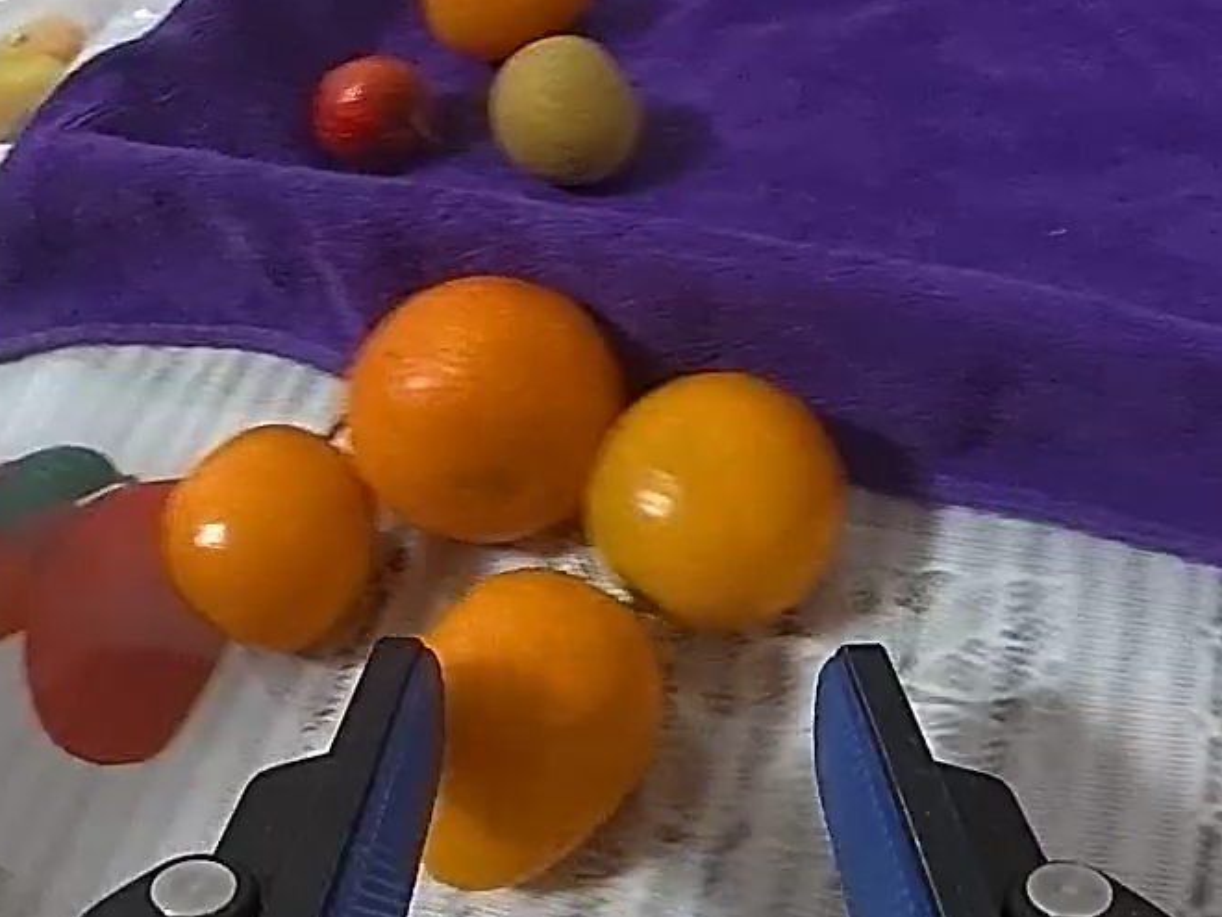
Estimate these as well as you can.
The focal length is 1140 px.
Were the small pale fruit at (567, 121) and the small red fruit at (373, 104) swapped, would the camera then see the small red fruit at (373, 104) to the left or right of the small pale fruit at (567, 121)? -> right
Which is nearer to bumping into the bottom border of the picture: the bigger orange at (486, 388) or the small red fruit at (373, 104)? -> the bigger orange
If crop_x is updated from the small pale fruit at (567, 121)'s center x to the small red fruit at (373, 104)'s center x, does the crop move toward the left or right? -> left
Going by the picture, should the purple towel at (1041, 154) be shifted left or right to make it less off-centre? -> left
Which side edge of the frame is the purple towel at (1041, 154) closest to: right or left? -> right
